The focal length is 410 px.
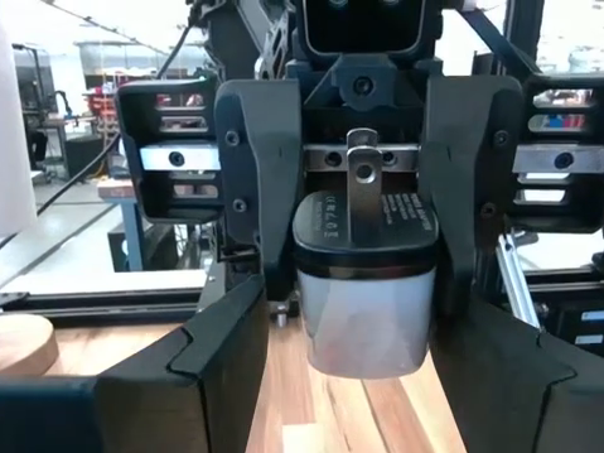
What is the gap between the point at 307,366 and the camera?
485 millimetres

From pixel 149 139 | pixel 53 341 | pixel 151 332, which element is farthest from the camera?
pixel 151 332

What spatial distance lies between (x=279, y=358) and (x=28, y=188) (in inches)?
13.36

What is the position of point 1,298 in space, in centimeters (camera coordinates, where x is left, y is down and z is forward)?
(44.9, 10.8, 61.3)

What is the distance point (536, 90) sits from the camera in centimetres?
14.2

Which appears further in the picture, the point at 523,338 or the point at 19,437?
the point at 523,338

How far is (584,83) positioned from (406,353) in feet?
0.386

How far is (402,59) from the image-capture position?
0.523 feet

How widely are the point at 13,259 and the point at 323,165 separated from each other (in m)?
3.455

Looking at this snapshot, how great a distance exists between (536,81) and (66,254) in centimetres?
344.0

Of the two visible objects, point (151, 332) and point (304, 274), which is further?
point (151, 332)

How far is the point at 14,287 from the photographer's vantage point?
66.9 centimetres

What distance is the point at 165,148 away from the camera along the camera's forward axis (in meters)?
0.159

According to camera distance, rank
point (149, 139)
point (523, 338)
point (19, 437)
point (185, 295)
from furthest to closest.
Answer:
1. point (185, 295)
2. point (149, 139)
3. point (523, 338)
4. point (19, 437)

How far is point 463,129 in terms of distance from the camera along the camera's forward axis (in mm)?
118

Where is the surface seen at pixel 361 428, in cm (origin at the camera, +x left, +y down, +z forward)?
(-5.7, 19.4, 38.8)

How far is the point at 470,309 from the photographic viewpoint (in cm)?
8.4

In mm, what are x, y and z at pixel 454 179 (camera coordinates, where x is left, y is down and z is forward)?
(-38, -12, 101)

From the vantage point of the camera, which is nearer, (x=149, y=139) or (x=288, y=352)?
(x=149, y=139)

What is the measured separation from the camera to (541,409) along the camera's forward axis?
5.9 cm

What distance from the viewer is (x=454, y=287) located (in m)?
0.084

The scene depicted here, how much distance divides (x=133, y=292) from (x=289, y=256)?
611 millimetres

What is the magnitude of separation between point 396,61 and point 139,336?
20.09 inches
